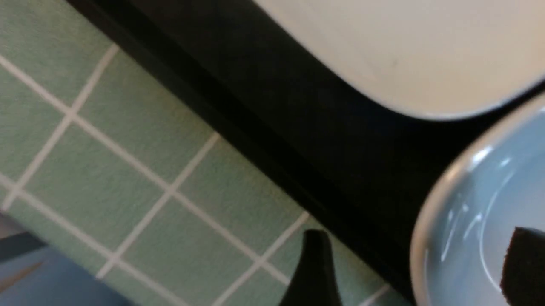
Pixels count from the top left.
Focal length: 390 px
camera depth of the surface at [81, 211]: 152 millimetres.
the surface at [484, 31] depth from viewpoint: 112 millimetres.
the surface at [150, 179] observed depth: 147 millimetres.
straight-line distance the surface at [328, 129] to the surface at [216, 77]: 42 millimetres.
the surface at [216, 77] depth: 128 millimetres.
